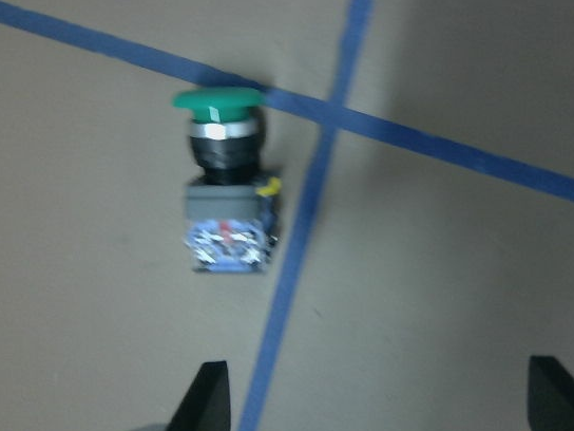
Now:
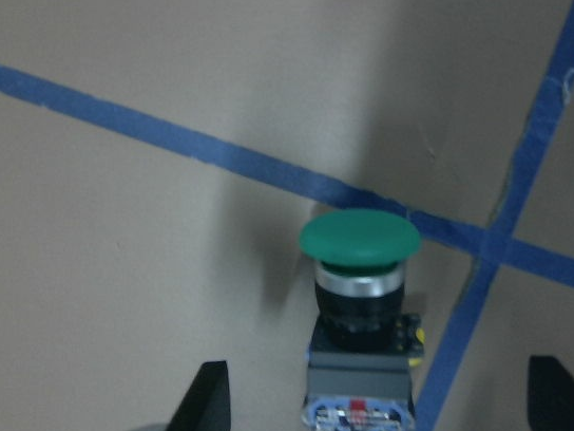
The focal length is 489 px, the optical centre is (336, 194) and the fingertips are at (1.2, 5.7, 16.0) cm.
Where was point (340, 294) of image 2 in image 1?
[204, 137]
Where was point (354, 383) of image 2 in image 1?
[220, 210]
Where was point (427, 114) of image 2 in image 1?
[273, 14]
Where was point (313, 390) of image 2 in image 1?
[191, 217]
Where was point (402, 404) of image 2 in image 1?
[256, 224]
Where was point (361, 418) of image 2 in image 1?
[228, 238]
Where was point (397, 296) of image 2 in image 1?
[252, 142]
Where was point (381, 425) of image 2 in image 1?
[242, 242]
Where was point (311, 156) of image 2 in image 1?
[190, 49]
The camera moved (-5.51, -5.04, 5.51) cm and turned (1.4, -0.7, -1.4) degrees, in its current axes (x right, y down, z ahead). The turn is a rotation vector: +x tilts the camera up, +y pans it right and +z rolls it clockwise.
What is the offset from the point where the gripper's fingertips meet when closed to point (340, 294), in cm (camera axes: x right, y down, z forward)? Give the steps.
Same point in image 1: (204, 137)
Lens distortion: small
Corrected for the turn = (204, 137) rotated by (-1.4, 0.7, 1.4) degrees = (212, 146)
Disparity in y = 146 - 294 = -148 px
Pixels from centre = 146 - 194 = -48 px
Depth = (focal length * move down - pixels from centre * move ahead) / disparity = (489 * (-5.04) - (-48) * 5.51) / (-148) = (-2464.56 - (-264.48)) / (-148) = -2200.08 / (-148) = 14.9 cm
Right of the camera = (x - centre x) * depth / focal length = (340 - 336) * 14.9 / 489 = 0.1 cm
Down from the camera = (y - centre y) * depth / focal length = (294 - 194) * 14.9 / 489 = 3.0 cm
From the fingertips = (right, down, depth) - fingertips = (0.1, 3.0, 14.9) - (1.2, 5.7, 16.0) = (-1.1, -2.7, -1.1) cm
Between the fingers? no
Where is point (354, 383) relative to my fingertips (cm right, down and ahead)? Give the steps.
Same point in image 1: (220, 210)
Lens distortion: small
Corrected for the turn = (220, 210) rotated by (-1.4, 0.7, 1.4) degrees = (226, 219)
Disparity in y = 219 - 383 = -164 px
Pixels from centre = 219 - 194 = 25 px
Depth = (focal length * move down - pixels from centre * move ahead) / disparity = (489 * (-5.04) - 25 * 5.51) / (-164) = (-2464.56 - 137.75) / (-164) = -2602.31 / (-164) = 15.9 cm
Right of the camera = (x - centre x) * depth / focal length = (354 - 336) * 15.9 / 489 = 0.6 cm
Down from the camera = (y - centre y) * depth / focal length = (383 - 194) * 15.9 / 489 = 6.1 cm
From the fingertips = (right, down, depth) - fingertips = (0.6, 6.1, 15.9) - (1.2, 5.7, 16.0) = (-0.6, 0.4, -0.1) cm
Between the fingers? yes
